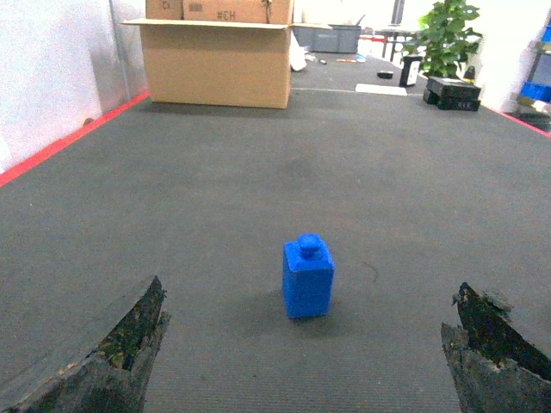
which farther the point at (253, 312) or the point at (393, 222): The point at (393, 222)
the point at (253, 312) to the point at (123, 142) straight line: 0.631 metres
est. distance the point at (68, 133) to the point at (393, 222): 0.814 metres
